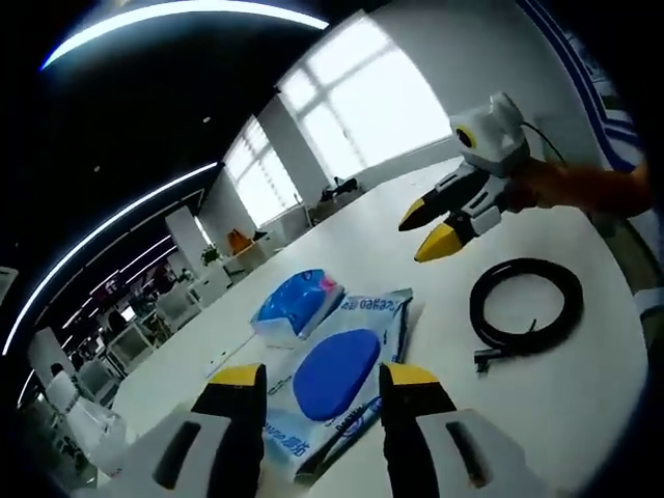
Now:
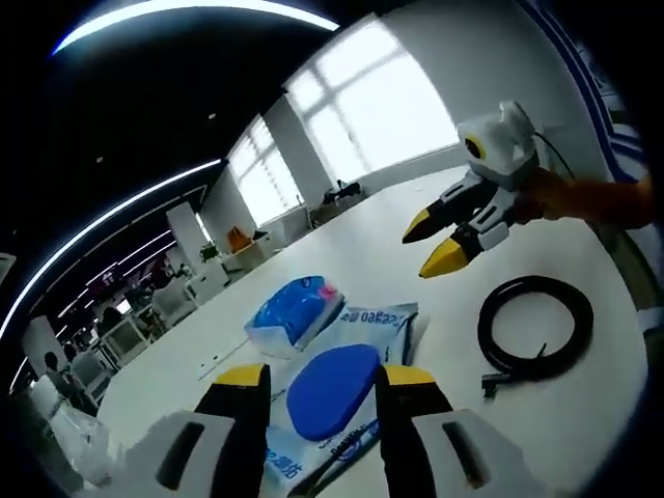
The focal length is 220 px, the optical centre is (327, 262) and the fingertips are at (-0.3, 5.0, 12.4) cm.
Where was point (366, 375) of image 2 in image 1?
[366, 358]
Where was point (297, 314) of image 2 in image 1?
[300, 306]
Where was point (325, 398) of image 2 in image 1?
[328, 381]
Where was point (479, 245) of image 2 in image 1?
[472, 229]
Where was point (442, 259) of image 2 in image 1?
[437, 243]
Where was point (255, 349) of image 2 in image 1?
[262, 342]
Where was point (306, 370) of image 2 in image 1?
[310, 357]
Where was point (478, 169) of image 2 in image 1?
[471, 159]
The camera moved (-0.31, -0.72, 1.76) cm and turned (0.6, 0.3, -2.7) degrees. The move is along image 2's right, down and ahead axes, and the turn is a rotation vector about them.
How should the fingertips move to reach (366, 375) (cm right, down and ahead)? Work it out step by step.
Match in image 1: (366, 358)
Lens distortion: too large to triangulate
Depth by eye: about 18.2 cm
Right of the camera: about 3.7 cm
Down from the camera: about 10.4 cm
From the fingertips = (right, down, depth) - fingertips = (3.7, 10.4, 18.2) - (-0.3, 5.0, 12.4) = (4.0, 5.4, 5.8) cm
Between the fingers? no
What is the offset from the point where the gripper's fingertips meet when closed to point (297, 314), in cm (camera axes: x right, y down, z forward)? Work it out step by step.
Match in image 1: (300, 306)
Lens distortion: small
Corrected for the turn = (300, 306) rotated by (-0.6, -0.3, 2.7) degrees = (297, 307)
Parallax in y = 307 - 314 = -7 px, too small to triangulate
Depth by eye: about 29.5 cm
Right of the camera = (x - centre x) * depth / focal length = (297 - 327) * 29.5 / 220 = -4.0 cm
Down from the camera = (y - centre y) * depth / focal length = (314 - 262) * 29.5 / 220 = 7.0 cm
From the fingertips = (right, down, depth) - fingertips = (-4.0, 7.0, 29.5) - (-0.3, 5.0, 12.4) = (-3.7, 2.0, 17.1) cm
Between the fingers? no
